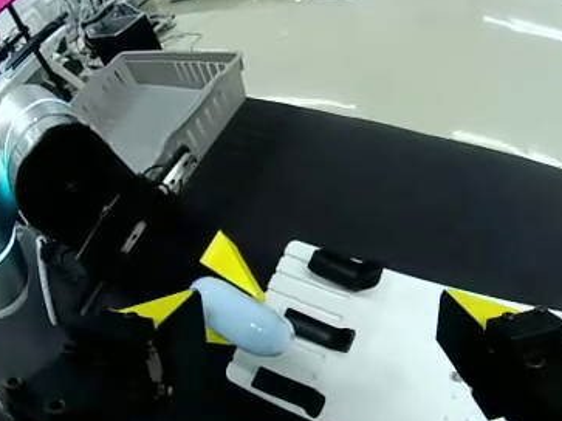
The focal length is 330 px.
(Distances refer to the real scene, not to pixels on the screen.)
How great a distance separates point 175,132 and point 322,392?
0.317 meters

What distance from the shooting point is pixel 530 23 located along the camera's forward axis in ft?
5.089

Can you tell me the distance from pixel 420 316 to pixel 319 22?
7.433 feet

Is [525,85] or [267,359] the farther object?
[525,85]

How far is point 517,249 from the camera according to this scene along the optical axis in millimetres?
262

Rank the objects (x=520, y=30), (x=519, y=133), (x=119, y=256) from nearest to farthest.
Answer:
(x=119, y=256)
(x=519, y=133)
(x=520, y=30)

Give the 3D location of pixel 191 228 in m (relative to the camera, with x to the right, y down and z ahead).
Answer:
(-0.107, 0.022, 0.379)

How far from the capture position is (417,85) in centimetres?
147.5

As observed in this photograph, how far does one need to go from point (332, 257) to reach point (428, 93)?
1462 mm

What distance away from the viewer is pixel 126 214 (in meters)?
0.191

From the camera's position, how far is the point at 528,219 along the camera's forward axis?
0.895 feet

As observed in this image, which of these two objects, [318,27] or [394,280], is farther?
[318,27]

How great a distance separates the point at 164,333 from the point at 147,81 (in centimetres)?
63.0

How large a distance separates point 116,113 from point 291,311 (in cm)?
53.4

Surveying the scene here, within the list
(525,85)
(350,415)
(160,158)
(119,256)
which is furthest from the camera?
(525,85)

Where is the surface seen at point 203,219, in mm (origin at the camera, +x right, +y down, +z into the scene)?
(-92, 11, 381)

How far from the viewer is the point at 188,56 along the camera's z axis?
47.6cm

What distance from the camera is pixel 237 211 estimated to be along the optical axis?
37.5cm

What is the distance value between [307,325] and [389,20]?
2.216 metres

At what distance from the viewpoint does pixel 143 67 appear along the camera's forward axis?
1.834 feet

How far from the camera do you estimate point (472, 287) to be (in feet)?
0.856

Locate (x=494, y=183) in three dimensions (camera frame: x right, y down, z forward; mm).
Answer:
(233, -26, 305)

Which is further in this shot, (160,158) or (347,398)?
(160,158)
